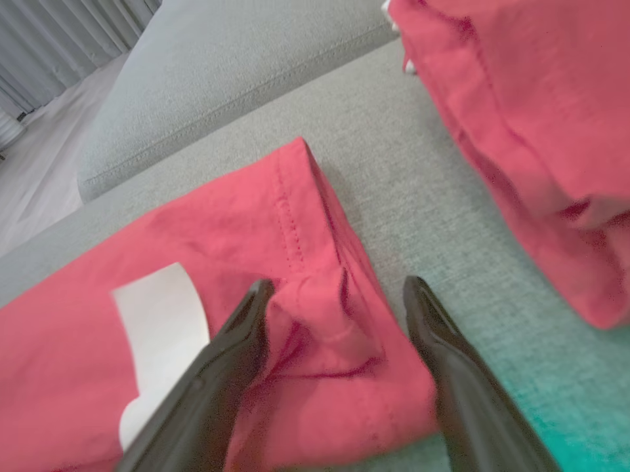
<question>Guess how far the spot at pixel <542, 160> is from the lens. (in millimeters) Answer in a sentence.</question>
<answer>In this image, the depth of the spot at pixel <542, 160> is roughly 69 millimeters.</answer>
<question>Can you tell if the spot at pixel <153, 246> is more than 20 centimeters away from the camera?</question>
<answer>No</answer>
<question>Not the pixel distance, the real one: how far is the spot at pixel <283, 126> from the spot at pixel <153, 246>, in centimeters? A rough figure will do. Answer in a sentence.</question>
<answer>In the real scene, the spot at pixel <283, 126> and the spot at pixel <153, 246> are separated by 11 centimeters, point to point.</answer>
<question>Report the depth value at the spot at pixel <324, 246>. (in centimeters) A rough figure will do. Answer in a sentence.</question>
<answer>The camera is separated from the spot at pixel <324, 246> by 10 centimeters.</answer>
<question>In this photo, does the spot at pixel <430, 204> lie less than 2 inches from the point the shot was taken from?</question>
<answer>No</answer>
